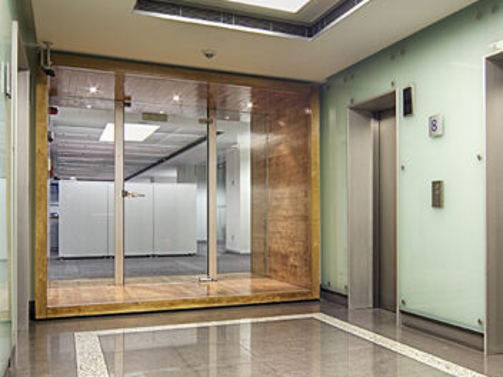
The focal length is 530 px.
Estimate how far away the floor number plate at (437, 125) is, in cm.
546.1
